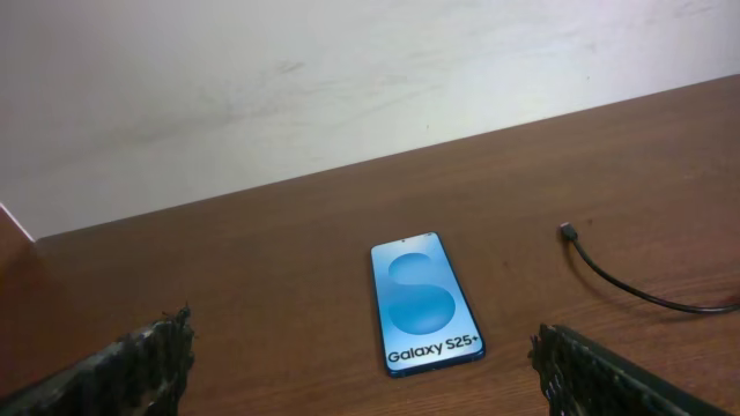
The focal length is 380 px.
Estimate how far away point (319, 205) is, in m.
0.535
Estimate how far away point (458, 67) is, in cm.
57.0
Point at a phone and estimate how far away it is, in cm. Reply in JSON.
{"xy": [430, 334], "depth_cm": 29.7}
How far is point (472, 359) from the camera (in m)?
0.274
